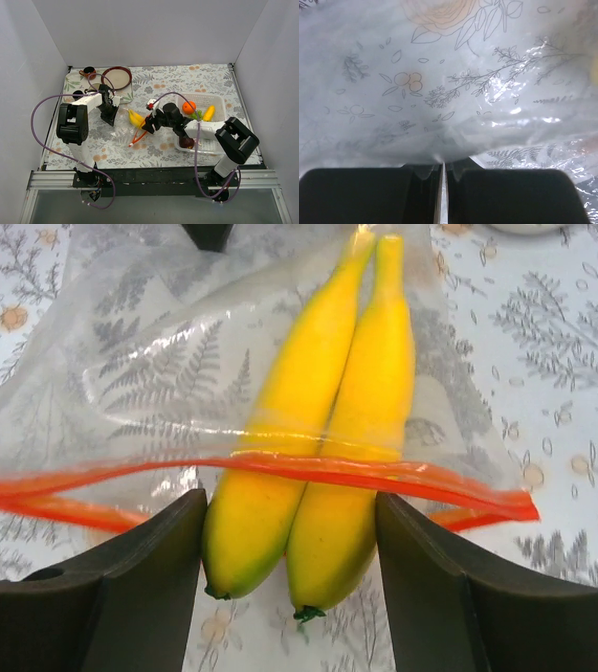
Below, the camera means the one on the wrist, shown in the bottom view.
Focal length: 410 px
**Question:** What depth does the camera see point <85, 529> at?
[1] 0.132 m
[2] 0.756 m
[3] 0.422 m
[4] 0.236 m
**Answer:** 4

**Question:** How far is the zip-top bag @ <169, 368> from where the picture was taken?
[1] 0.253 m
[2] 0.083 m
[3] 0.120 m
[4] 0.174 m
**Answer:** 1

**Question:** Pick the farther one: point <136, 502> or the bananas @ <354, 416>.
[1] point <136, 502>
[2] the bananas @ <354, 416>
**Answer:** 1

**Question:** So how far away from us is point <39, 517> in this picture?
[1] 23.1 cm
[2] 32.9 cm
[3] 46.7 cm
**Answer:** 1

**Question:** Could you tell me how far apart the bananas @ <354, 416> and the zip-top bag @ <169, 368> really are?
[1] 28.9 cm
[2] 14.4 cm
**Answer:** 2

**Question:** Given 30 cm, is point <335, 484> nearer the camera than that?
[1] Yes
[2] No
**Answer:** 1

